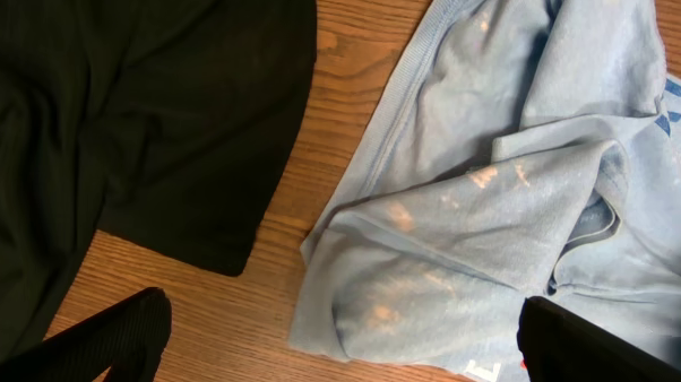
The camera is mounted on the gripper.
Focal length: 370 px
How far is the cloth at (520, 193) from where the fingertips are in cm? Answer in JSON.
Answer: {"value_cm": 13.9}
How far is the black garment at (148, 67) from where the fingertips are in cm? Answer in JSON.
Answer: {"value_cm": 21.3}
